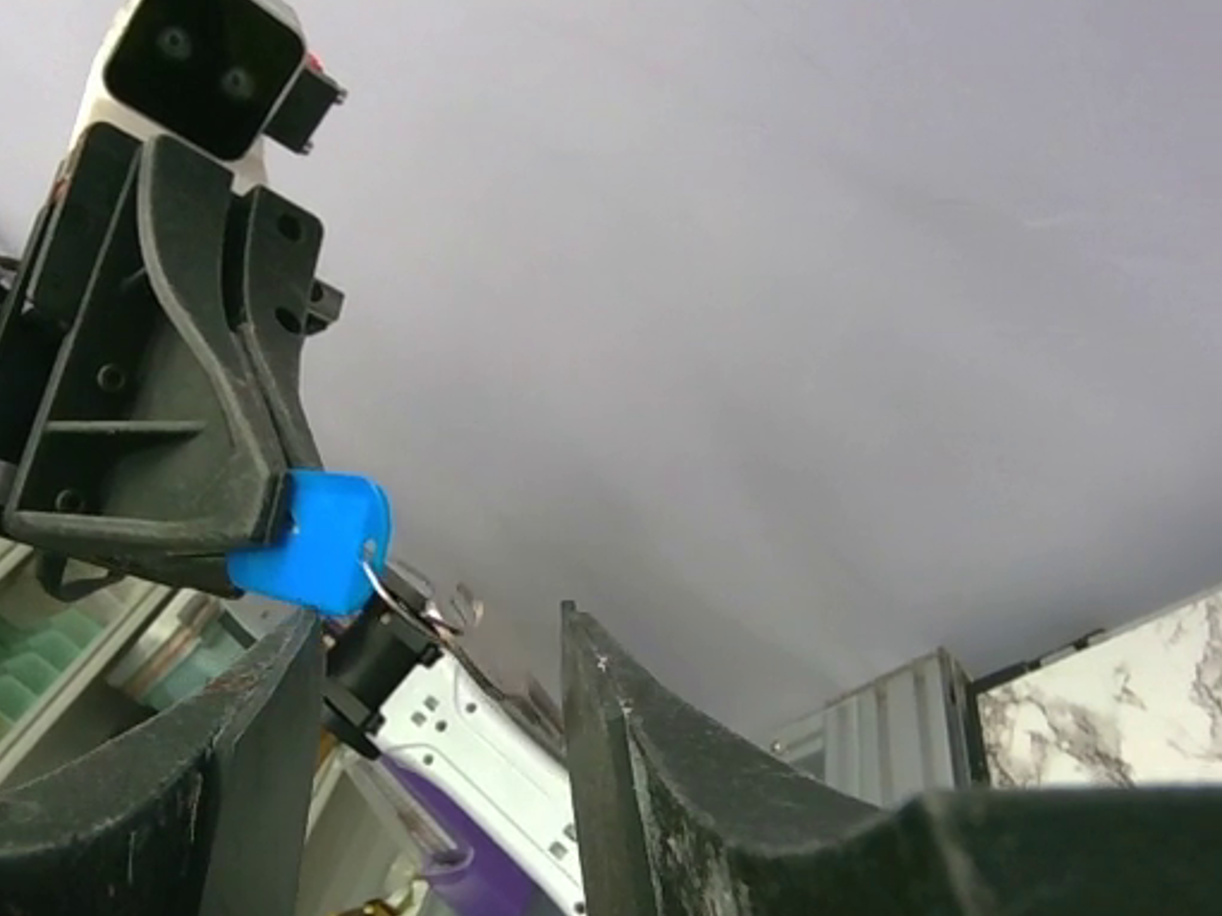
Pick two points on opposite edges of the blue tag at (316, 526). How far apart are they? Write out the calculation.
Actual size ≈ 2.1 cm
Edge pixels: (293, 604), (333, 473)
Size in the image = √((333 - 293)² + (604 - 473)²) = 137 px
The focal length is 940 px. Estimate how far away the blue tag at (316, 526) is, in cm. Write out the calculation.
Distance from the camera = focal length · actual size / size in the image = 940 · 2.1 / 137 = 14.4 cm
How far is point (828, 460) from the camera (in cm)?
57.4
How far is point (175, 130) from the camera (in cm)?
24.9
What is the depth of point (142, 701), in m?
2.339
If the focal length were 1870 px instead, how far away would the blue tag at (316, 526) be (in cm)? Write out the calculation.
Distance from the camera = focal length · actual size / size in the image = 1870 · 2.1 / 137 = 28.7 cm
